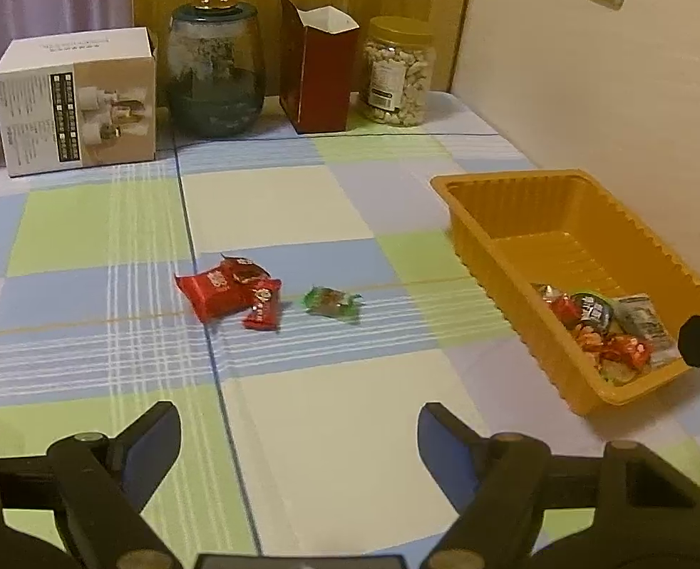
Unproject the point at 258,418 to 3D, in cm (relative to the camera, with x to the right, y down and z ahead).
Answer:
(-6.1, 9.0, 34.8)

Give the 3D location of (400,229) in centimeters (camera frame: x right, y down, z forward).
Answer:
(5.1, -5.5, 53.4)

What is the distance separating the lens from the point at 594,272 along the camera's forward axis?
52.0 centimetres

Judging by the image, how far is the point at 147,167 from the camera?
22.51 inches

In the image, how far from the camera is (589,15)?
54.1 cm

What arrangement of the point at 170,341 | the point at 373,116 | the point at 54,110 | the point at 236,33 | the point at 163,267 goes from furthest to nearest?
the point at 373,116
the point at 236,33
the point at 54,110
the point at 163,267
the point at 170,341

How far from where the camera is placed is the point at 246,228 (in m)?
0.506

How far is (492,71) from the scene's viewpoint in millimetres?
745

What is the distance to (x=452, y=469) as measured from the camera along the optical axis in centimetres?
11.2

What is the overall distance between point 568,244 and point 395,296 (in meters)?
0.230

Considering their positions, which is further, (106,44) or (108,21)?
(108,21)

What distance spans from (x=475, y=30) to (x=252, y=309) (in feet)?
2.019

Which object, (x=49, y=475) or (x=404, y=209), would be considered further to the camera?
(x=404, y=209)

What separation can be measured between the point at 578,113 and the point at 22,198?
2.175ft

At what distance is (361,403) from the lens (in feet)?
1.208

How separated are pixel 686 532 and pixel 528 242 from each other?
509mm

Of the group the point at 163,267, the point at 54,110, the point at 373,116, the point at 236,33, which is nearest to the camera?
the point at 163,267

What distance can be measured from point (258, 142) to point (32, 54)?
11.80 inches

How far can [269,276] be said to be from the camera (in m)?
0.457

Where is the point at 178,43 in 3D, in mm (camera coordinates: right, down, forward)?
(-195, -283, 555)

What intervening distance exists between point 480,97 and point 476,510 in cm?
80.6

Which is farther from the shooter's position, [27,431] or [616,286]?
[616,286]

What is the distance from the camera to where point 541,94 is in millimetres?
659
